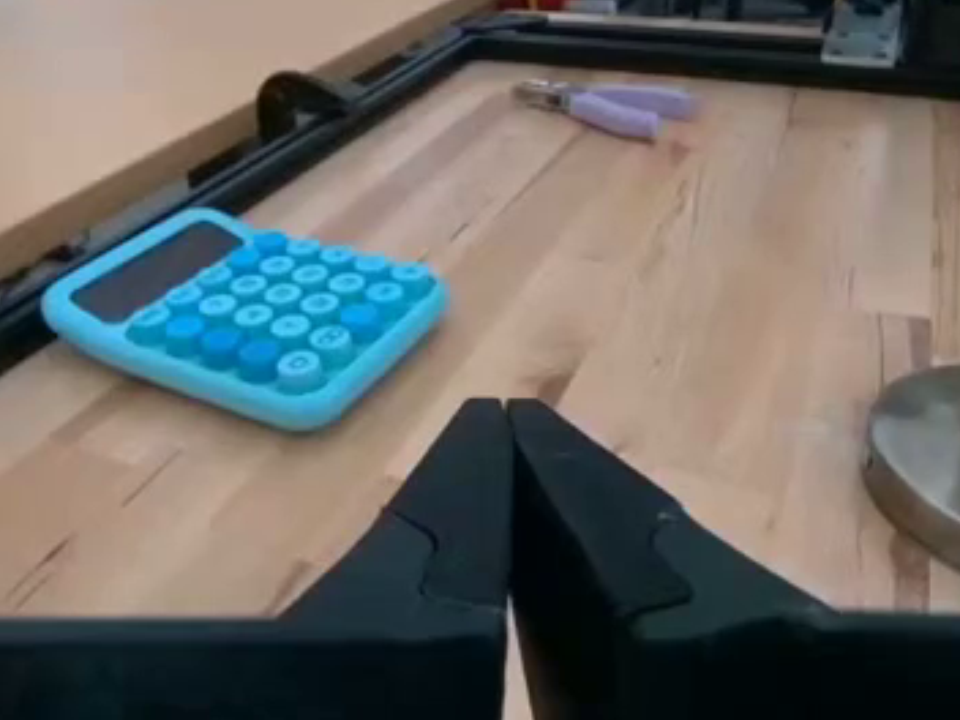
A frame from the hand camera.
- Is the calculator closer to the left or right edge of the photo?
- Left
- To make the centring error on the calculator worse, should the camera be rotated right or left?
- Right
